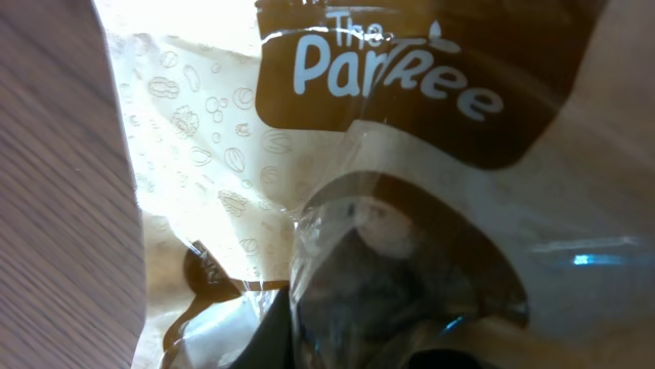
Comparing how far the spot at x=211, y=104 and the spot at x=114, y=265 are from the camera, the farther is the spot at x=114, y=265.
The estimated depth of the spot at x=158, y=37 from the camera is 3.7 in.
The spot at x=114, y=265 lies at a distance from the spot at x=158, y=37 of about 3.1 in.
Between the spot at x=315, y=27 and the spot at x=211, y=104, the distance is 1.5 in.
